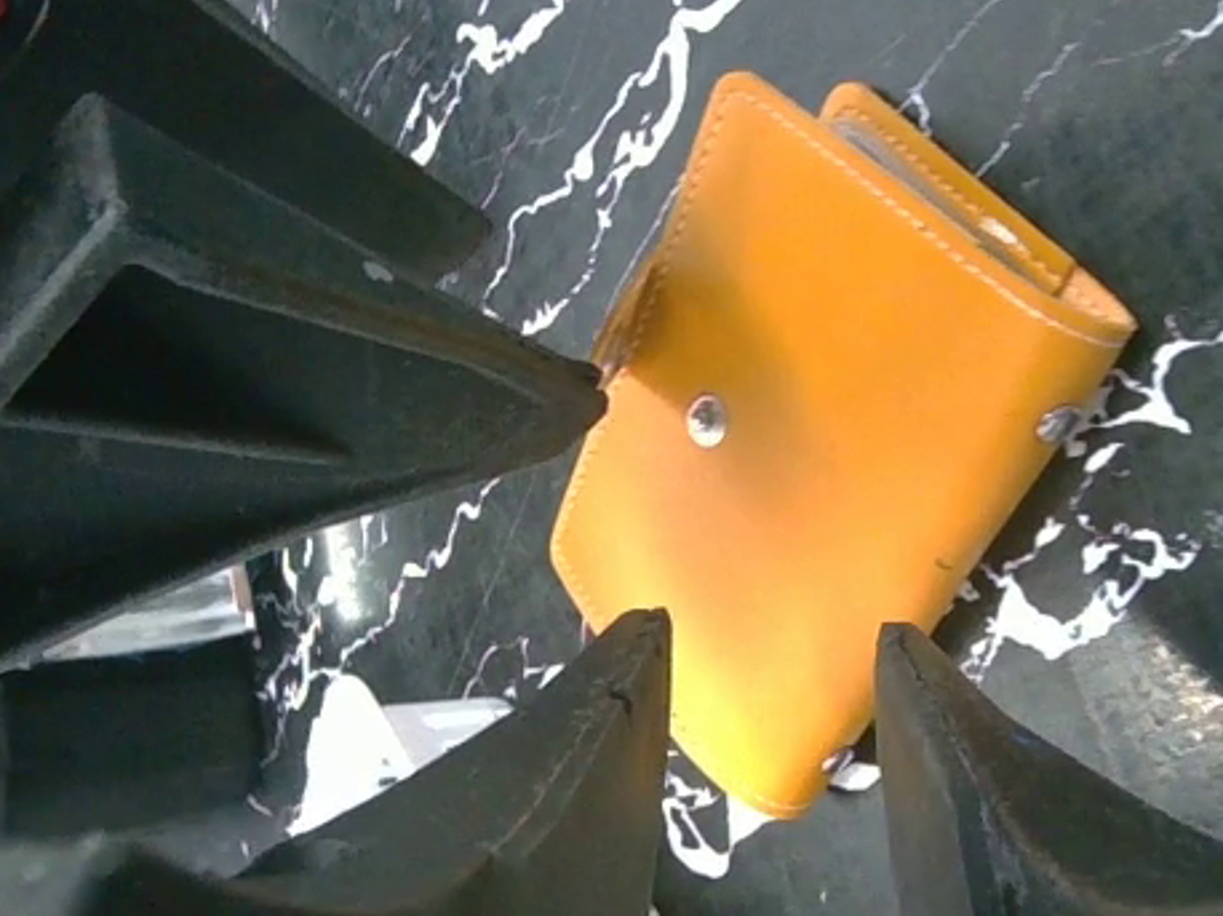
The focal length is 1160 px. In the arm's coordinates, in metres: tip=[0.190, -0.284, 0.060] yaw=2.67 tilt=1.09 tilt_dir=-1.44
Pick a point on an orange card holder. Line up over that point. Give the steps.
Orange card holder: pixel (858, 348)
Spot straight below the gripper: (991, 609)
Offset right in the image ≈ -0.010 m
Offset up in the image ≈ 0.040 m
Image right, in the arm's axes = (cos(yaw), sin(yaw)) = (cos(2.67), sin(2.67)) = (-0.891, 0.454)
Image up, in the arm's axes = (-sin(yaw), cos(yaw)) = (-0.454, -0.891)
Move = offset right × image right + offset up × image up = -0.010 × (-0.891, 0.454) + 0.040 × (-0.454, -0.891) = (-0.009, -0.040) m
Goal = tip + move = (0.190, -0.284) + (-0.009, -0.040) = (0.181, -0.324) m
Distance to move = √((-0.009)² + (-0.040)²) = 0.041 m
Lined up already (within 0.02 m)? 0.041 ≥ 0.02, so no
